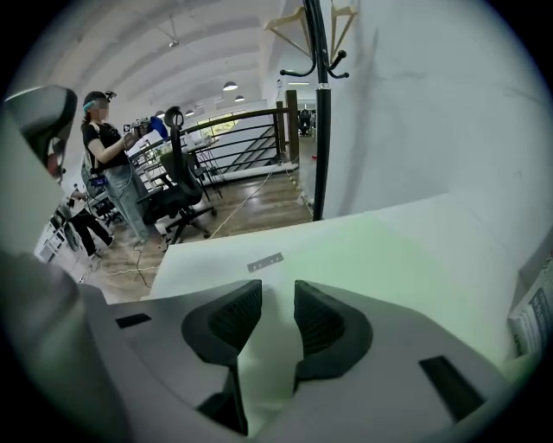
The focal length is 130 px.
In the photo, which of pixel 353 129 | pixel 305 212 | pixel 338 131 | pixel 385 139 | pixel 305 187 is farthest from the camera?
pixel 305 187

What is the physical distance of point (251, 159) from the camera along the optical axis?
2.144 meters

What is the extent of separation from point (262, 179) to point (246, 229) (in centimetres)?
104.4

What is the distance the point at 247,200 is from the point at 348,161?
1.268 m

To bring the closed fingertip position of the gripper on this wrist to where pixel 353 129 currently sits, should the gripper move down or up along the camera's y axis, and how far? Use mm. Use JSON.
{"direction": "up", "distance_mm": 473}

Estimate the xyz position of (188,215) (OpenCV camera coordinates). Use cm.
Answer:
(-102.9, -2.1, 137.3)

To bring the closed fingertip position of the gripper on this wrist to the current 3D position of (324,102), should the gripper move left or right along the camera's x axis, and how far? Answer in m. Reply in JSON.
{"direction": "right", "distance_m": 0.162}

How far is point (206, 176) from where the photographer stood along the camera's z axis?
77.25 inches

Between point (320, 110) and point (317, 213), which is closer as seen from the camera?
point (320, 110)

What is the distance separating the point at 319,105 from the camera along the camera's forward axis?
0.348 m

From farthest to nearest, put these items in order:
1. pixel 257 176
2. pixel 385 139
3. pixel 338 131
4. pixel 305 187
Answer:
1. pixel 257 176
2. pixel 305 187
3. pixel 338 131
4. pixel 385 139

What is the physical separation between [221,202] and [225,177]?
0.620m

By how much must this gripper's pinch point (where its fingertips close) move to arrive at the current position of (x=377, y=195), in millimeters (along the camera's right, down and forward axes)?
(426, -143, 359)

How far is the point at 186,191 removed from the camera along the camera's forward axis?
3.260ft

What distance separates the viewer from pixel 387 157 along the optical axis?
0.369m

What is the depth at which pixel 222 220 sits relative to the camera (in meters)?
1.413

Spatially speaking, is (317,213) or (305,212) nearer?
(317,213)

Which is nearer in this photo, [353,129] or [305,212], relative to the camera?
[353,129]

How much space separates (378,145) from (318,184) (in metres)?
0.293

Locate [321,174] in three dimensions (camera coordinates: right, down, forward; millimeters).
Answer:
(186, -178, 510)

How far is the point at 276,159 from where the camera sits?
87.19 inches

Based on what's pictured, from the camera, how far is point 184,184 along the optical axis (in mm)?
985

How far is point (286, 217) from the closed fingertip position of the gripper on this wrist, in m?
1.233

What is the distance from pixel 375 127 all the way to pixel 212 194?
2000mm

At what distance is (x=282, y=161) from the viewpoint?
2.231 meters

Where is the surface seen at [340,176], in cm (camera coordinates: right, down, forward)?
(38.3, -24.6, 73.1)

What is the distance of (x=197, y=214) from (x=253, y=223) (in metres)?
0.719
